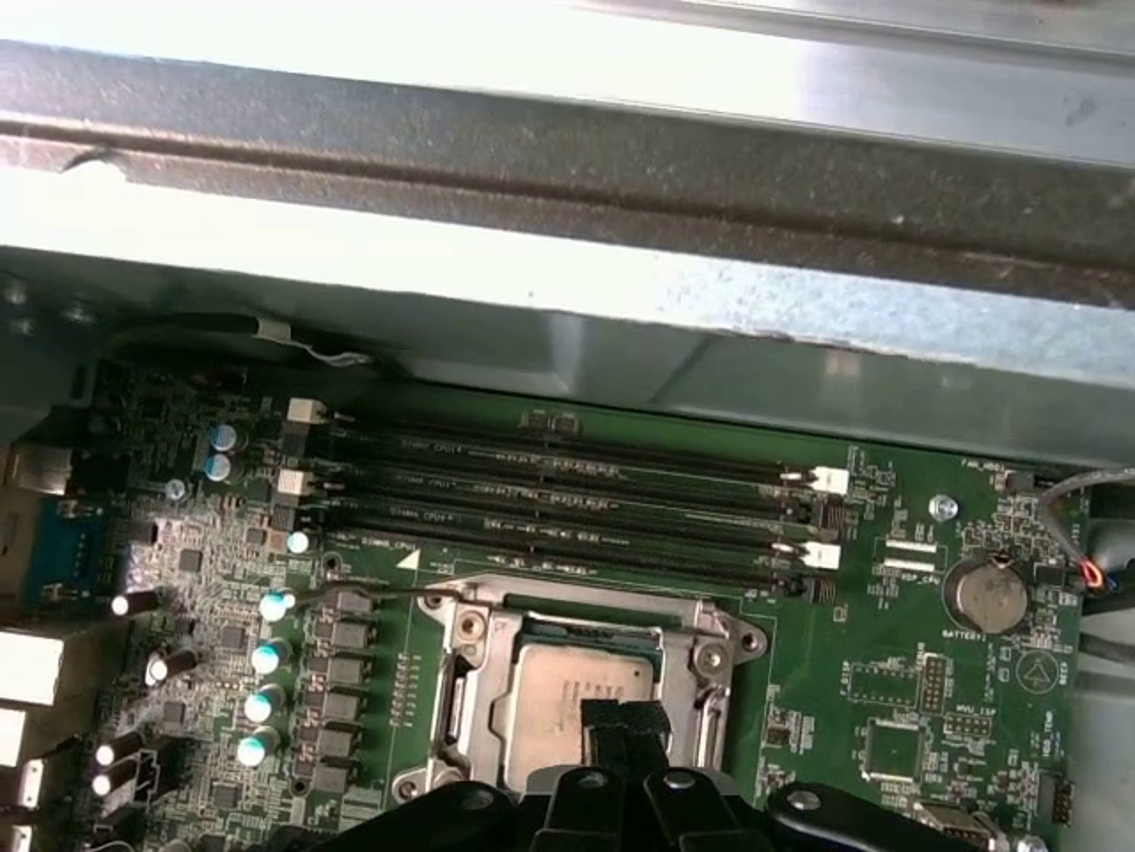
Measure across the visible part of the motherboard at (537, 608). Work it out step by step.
Real size ~ 30.6 cm
Endpoints: (32, 608), (1079, 608)
Size in pixels = 1079 - 32 = 1047 px
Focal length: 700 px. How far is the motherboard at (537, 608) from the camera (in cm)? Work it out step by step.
Depth = focal length * real size / size in pixels = 700 * 30.6 / 1047 = 20.5 cm
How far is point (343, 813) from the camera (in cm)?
20.5
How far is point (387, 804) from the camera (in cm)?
20.4
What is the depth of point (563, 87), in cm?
24.1
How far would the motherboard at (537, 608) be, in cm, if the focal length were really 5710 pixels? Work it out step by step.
Depth = focal length * real size / size in pixels = 5710 * 30.6 / 1047 = 166.9 cm
